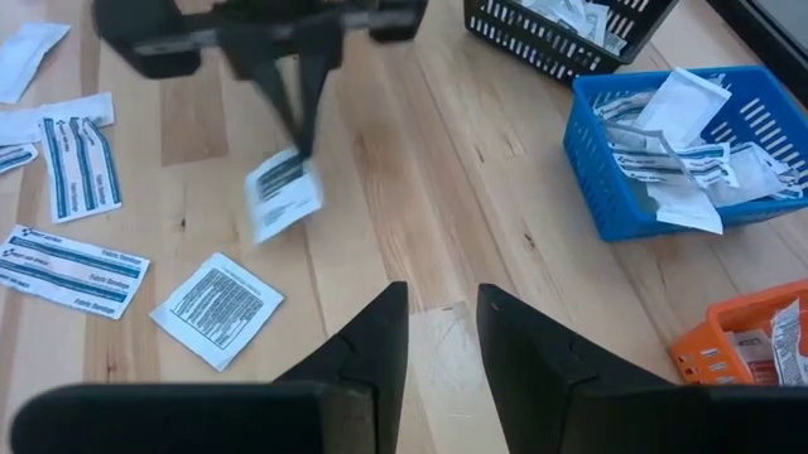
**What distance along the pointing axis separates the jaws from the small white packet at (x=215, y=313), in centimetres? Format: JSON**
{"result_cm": 10.7}

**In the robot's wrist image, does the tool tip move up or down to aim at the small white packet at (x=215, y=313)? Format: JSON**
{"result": "down"}

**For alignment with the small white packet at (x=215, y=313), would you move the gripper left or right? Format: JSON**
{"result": "left"}

